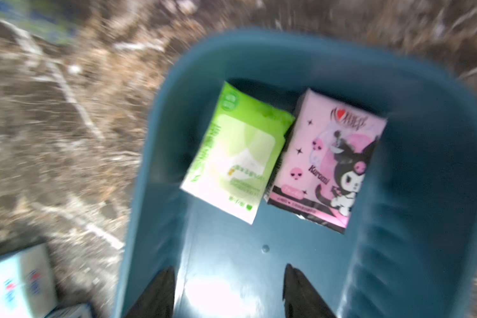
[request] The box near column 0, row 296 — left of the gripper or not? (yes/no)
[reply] Yes.
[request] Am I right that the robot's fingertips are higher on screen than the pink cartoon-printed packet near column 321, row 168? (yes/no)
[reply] No.
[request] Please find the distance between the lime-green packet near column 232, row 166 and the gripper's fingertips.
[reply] 6.0 cm.
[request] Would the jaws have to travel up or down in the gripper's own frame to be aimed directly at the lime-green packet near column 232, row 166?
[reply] Up.
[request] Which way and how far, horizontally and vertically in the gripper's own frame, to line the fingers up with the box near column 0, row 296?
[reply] 18.0 cm left and 8.2 cm down.
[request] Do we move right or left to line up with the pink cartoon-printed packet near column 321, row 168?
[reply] Right.
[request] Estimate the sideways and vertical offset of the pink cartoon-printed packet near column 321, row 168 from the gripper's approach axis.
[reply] 5.7 cm right and 2.2 cm up.
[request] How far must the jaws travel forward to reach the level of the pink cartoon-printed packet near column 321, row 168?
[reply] 5.2 cm.
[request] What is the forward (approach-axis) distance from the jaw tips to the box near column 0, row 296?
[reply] 4.1 cm.
